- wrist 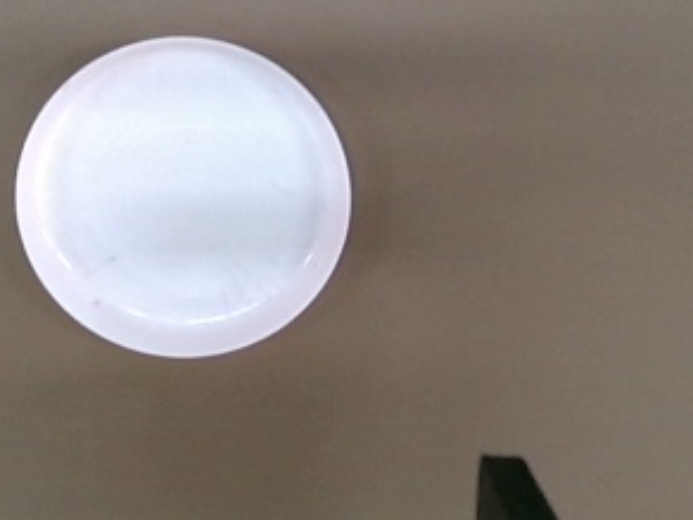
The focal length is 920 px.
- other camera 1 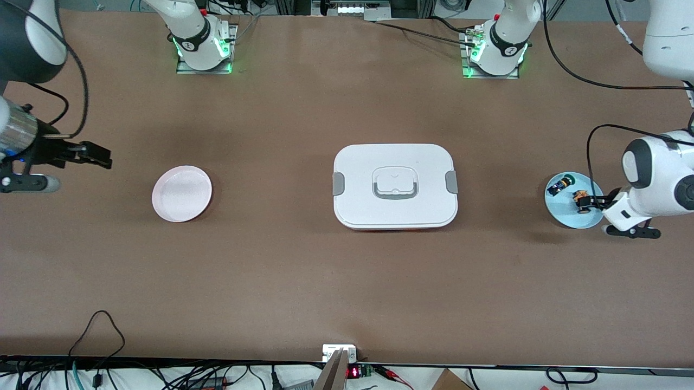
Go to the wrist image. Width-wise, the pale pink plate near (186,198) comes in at 7.3 inches.
